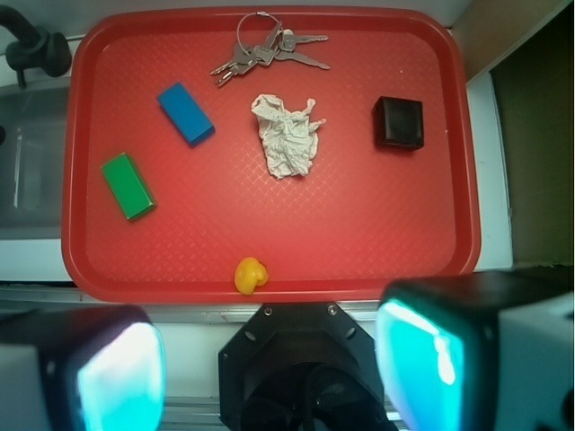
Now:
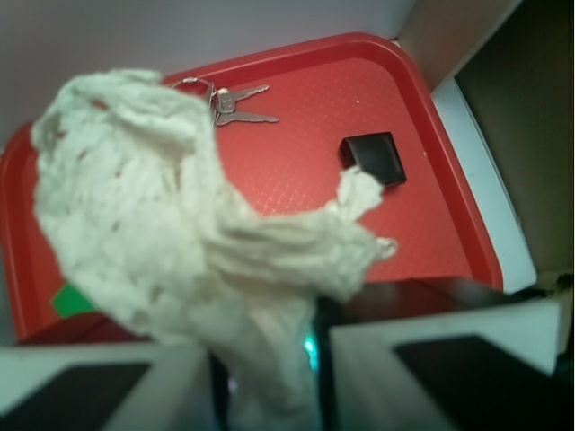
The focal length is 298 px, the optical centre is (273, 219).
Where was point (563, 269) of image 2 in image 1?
[538, 261]
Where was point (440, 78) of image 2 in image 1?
[477, 70]
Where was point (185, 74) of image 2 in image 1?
[259, 8]
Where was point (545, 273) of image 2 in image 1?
[521, 262]
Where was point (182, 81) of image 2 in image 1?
[256, 13]
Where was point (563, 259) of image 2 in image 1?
[540, 252]
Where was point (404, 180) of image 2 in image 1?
[421, 145]
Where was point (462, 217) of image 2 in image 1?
[461, 191]
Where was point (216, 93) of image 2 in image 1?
[282, 32]
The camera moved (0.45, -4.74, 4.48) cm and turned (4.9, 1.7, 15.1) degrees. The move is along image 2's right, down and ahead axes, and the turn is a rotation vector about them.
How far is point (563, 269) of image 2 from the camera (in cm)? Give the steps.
Same point in image 1: (538, 261)
Lens distortion: too large to triangulate
Depth by eye: about 23.0 cm
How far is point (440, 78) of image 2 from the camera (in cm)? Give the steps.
Same point in image 1: (477, 70)
Lens distortion: too large to triangulate
Depth by eye: about 26.0 cm
